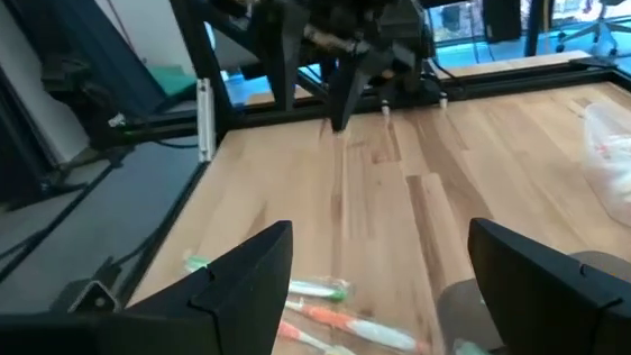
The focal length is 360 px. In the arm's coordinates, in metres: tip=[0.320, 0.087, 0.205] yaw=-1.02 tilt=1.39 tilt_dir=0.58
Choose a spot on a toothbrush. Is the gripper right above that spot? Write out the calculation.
Toothbrush: pixel (372, 331)
Spot straight below the gripper: below the picture
Gap right in the picture ≈ -0.031 m
Gap up in the picture ≈ 0.113 m
Picture right, in the arm's axes = (cos(yaw), sin(yaw)) = (cos(-1.02), sin(-1.02)) = (0.523, -0.852)
Picture up, in the arm's axes = (-sin(yaw), cos(yaw)) = (0.852, 0.523)
Move = gap right × picture right + gap up × picture up = -0.031 × (0.523, -0.852) + 0.113 × (0.852, 0.523) = (0.080, 0.086) m
Target = tip + move = (0.320, 0.087) + (0.080, 0.086) = (0.400, 0.173) m
Distance to move = √(0.080² + 0.086²) = 0.117 m
Lined up (within 0.02 m)? 0.117 ≥ 0.02, so no
